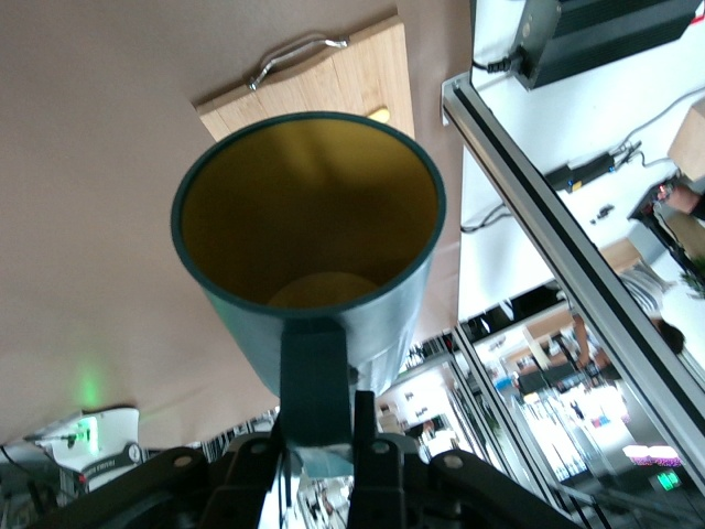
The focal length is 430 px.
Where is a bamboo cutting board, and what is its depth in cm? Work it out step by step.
Position in the image: (360, 77)
Edges: (221, 95), (408, 76)
Size in pixels = sqrt((408 - 221)**2 + (95 - 76)**2) = 188 px
Real size ~ 21.8 cm
Depth = focal length * real size / size in pixels = 430 * 21.8 / 188 = 49.9 cm
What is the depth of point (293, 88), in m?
0.464
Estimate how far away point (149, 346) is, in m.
0.862
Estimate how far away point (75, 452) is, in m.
1.007
